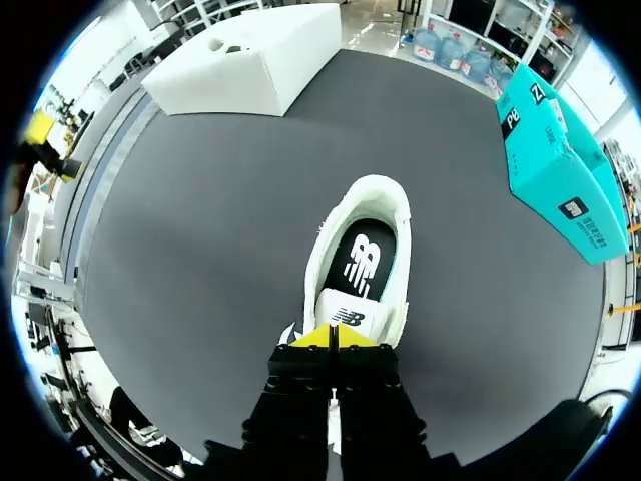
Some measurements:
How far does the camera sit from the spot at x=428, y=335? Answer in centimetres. Maybe 22.5 centimetres.
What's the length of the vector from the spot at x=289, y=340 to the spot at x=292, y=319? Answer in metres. 0.026 metres or so.
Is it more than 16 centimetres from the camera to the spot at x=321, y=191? yes
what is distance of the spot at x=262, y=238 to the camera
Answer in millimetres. 257 millimetres from the camera.
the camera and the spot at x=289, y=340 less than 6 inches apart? no
